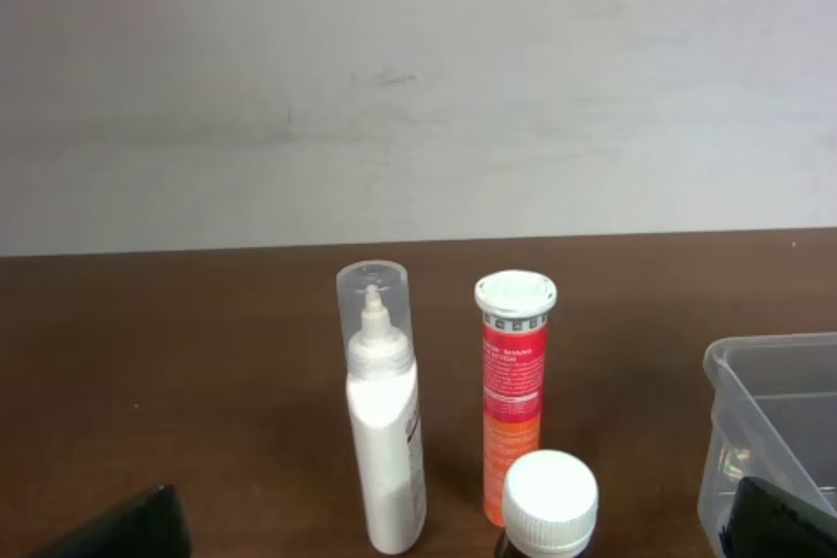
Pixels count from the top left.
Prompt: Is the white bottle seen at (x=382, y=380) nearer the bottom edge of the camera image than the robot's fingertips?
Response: no

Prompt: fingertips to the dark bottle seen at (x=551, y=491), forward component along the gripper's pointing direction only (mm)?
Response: 62 millimeters

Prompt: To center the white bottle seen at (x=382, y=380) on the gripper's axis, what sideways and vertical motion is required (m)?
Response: left by 0.034 meters, down by 0.062 meters

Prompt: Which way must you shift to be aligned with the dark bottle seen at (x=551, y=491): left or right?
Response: right

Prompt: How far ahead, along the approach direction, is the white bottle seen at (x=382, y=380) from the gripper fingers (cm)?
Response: 13.5 centimeters

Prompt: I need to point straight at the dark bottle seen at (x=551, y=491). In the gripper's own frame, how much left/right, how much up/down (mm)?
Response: right by 29 millimeters, down by 55 millimeters

